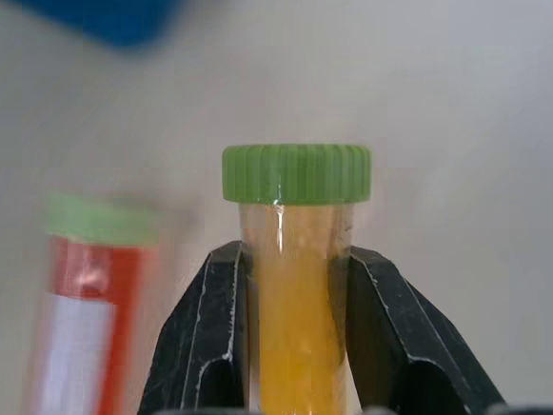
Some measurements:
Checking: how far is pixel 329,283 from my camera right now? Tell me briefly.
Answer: Around 3.4 in.
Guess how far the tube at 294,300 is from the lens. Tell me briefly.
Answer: 3.3 in or so.
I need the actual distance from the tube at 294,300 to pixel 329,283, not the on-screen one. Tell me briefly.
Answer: My estimate is 0.4 in.
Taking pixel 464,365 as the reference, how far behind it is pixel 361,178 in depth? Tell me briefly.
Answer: Estimated 1.1 in.
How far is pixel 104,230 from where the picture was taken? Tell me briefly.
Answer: I'd say 4.9 in.
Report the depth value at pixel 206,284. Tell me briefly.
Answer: Looks like 3.0 in.
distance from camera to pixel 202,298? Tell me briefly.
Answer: About 2.8 in.
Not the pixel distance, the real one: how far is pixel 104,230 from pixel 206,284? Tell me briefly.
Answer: The distance is about 2.6 in.
